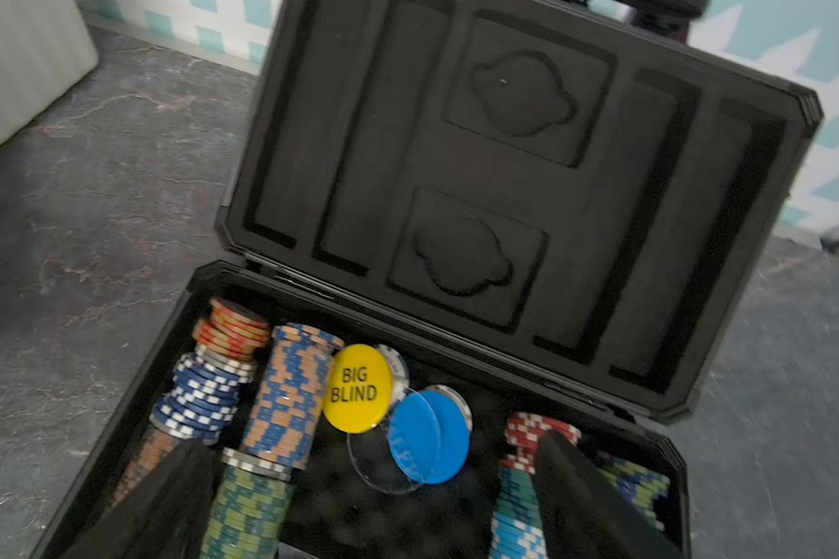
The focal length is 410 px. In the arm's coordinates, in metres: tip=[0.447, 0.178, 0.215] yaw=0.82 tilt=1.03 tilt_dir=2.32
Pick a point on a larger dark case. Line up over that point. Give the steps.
Larger dark case: at (517, 152)
Spot straight below the gripper: (333, 495)
Offset right in the picture ≈ 0.102 m
Offset up in the picture ≈ 0.175 m
Picture right, in the arm's axes = (cos(yaw), sin(yaw)) = (cos(0.82), sin(0.82)) = (0.682, 0.731)
Picture up, in the arm's axes = (-sin(yaw), cos(yaw)) = (-0.731, 0.682)
Move = offset right * picture right + offset up * picture up = 0.102 * (0.682, 0.731) + 0.175 * (-0.731, 0.682) = (-0.058, 0.194) m
Target = tip + move = (0.447, 0.178) + (-0.058, 0.194) = (0.389, 0.372) m
Distance to move = sqrt((-0.058)^2 + 0.194^2) = 0.202 m
Lined up to begin with (within 0.02 m)? 0.202 >= 0.02, so no
